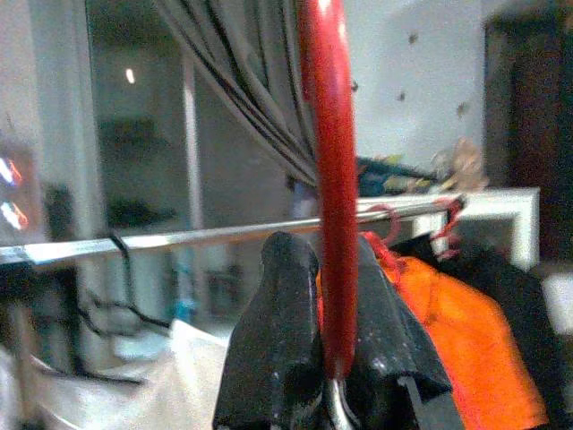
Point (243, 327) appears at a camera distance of 7.0 centimeters.
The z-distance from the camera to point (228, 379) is 6.2 centimeters.
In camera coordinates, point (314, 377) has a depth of 5.8 centimeters.
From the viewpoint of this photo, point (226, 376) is 6.3 centimeters away.
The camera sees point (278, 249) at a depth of 8.6 centimeters.
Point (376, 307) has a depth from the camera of 6.6 centimeters.
